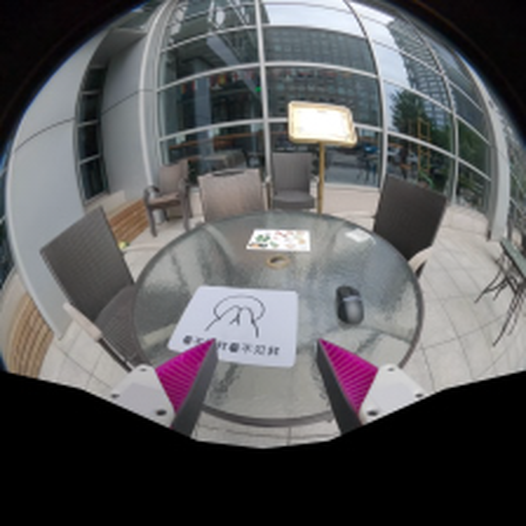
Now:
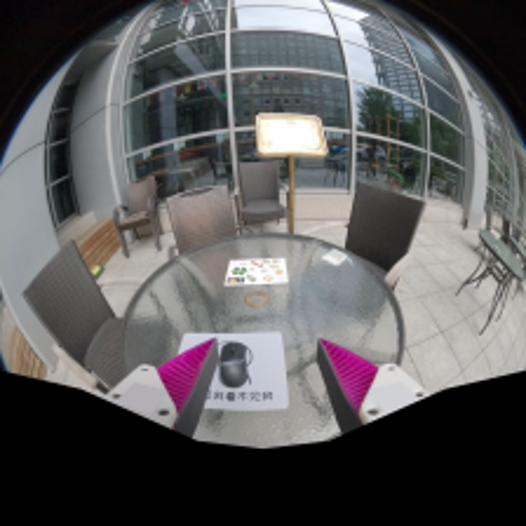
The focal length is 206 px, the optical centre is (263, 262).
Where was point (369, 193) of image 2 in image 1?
[396, 185]
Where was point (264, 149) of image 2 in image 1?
[295, 134]
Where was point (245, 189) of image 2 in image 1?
[277, 178]
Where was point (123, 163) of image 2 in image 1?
[156, 146]
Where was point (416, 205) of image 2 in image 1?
[441, 200]
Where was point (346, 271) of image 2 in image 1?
[369, 248]
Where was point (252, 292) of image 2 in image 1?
[273, 256]
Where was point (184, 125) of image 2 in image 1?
[219, 116]
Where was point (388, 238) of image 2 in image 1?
[413, 231]
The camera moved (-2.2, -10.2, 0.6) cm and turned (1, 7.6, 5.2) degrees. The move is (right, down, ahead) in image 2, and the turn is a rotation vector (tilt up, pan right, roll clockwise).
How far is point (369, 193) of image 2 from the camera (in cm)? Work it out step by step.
Same point in image 1: (396, 185)
Lens distortion: too large to triangulate
Depth by eye ≈ 121.5 cm
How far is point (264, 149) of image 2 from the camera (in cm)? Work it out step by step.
Same point in image 1: (295, 134)
Lens distortion: too large to triangulate
Depth by eye ≈ 108.8 cm
